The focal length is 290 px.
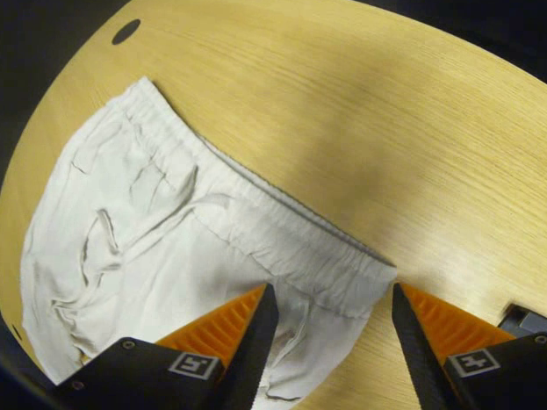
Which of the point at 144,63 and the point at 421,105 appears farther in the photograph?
the point at 144,63

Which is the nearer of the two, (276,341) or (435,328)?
(435,328)

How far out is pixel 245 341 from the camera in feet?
0.346

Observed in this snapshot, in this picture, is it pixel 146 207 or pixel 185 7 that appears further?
pixel 185 7

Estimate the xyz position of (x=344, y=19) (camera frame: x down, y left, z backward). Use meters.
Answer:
(-0.182, -0.055, -0.189)

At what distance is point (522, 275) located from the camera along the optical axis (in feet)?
0.402

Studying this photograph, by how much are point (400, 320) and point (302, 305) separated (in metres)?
0.059

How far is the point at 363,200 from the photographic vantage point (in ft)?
0.533

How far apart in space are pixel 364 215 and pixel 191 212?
11.3 cm

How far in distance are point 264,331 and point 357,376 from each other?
79 millimetres

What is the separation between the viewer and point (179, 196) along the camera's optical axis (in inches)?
7.53

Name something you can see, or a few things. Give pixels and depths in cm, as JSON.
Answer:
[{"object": "pale wooden table", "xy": [432, 138], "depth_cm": 15.4}, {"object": "crumpled white cloth trousers", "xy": [160, 226], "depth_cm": 19.3}]

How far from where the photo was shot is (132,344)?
8.6 centimetres

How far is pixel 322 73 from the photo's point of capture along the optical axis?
18.6cm

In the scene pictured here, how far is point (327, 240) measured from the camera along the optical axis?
163 mm

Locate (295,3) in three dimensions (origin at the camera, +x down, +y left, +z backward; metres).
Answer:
(-0.224, -0.010, -0.210)

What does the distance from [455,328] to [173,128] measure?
230 mm

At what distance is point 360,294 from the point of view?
15.2cm
